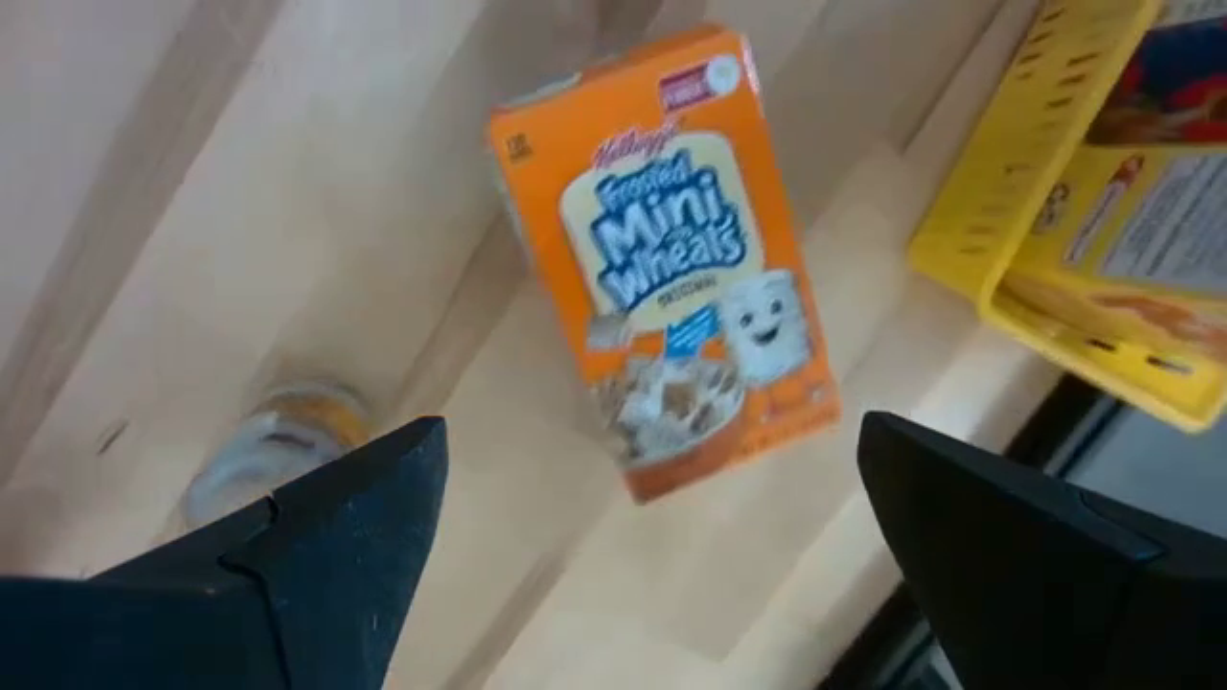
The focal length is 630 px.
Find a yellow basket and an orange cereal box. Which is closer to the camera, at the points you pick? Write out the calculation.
Yellow basket: at (1084, 37), depth: about 19.1 cm
Orange cereal box: at (633, 150), depth: about 16.5 cm
Depths: 16.5 < 19.1
Closer to the camera: orange cereal box
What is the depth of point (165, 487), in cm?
20.2
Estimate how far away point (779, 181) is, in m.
0.174
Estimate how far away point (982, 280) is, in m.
0.186
